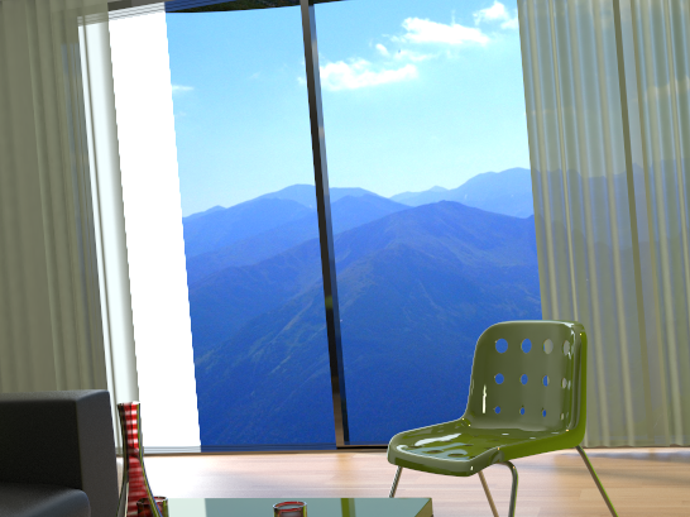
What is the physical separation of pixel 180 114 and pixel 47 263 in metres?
5.89

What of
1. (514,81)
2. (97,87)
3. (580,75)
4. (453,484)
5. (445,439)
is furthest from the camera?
(514,81)

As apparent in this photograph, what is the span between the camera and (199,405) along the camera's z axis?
38.4 feet

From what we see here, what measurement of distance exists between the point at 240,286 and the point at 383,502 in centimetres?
897

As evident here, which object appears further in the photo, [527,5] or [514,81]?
[514,81]

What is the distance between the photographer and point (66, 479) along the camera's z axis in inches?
140

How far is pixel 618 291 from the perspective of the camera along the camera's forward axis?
5.25 meters

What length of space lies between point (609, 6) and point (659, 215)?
0.97m

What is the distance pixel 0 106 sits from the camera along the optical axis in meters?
6.09

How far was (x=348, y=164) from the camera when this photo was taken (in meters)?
12.0

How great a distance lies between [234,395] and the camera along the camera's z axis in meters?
11.9

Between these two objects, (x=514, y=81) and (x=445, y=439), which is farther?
(x=514, y=81)

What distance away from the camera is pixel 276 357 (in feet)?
39.2

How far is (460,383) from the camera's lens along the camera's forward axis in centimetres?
1183

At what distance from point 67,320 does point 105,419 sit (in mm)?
2389

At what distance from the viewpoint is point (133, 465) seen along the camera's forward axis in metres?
2.27

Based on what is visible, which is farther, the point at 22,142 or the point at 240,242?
the point at 240,242

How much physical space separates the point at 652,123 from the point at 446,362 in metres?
6.87

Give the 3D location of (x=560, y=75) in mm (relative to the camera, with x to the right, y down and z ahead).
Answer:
(987, -844, 5264)

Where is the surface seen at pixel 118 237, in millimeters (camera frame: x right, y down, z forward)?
(-1213, -115, 5923)

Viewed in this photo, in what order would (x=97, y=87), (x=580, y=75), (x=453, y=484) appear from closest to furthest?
(x=453, y=484) < (x=580, y=75) < (x=97, y=87)

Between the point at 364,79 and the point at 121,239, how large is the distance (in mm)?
6433

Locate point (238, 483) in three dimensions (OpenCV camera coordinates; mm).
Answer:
(-491, 1034, 5124)
